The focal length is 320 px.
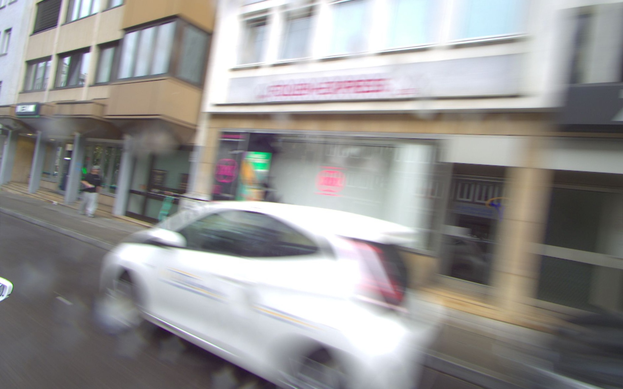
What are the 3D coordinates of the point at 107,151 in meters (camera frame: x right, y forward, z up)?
(-8.57, 13.35, 2.08)

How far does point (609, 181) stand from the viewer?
5.11 meters

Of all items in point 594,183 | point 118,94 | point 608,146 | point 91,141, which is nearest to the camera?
point 608,146

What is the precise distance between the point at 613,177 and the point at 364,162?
4.05m

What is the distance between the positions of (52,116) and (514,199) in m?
15.1

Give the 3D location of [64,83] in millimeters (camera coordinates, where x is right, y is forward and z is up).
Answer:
(-11481, 14782, 5311)

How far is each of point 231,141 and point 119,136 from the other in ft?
17.4

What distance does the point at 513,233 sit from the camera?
195 inches

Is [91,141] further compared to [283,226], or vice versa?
[91,141]

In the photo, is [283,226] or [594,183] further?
[594,183]

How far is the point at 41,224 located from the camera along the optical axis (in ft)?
27.1

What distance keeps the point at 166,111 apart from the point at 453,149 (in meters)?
6.90

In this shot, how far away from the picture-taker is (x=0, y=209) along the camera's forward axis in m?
9.79

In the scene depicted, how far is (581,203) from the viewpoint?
539 centimetres

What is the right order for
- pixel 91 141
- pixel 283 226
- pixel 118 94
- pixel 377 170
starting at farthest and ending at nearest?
pixel 91 141 → pixel 118 94 → pixel 377 170 → pixel 283 226

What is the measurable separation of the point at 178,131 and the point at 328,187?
4.49m

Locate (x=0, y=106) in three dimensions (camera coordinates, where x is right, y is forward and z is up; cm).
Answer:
(-1462, 1497, 434)

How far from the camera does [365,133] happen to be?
6286mm

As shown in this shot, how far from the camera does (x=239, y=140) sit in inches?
317

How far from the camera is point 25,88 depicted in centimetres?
1637

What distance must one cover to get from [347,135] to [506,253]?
3610mm

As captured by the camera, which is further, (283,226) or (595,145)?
(595,145)

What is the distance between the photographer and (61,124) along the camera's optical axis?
40.5 ft
